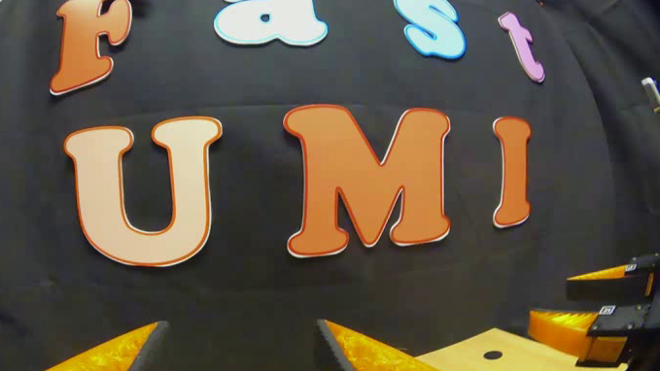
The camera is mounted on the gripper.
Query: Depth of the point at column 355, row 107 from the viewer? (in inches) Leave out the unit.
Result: 22.2
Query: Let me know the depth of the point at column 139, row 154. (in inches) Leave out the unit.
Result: 18.4
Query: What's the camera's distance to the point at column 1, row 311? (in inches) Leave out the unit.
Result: 13.8
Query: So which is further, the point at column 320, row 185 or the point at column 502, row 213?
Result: point at column 502, row 213
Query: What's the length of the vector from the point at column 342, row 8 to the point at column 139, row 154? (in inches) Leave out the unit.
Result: 21.4
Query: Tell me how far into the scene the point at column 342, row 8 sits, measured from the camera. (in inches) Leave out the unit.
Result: 22.8
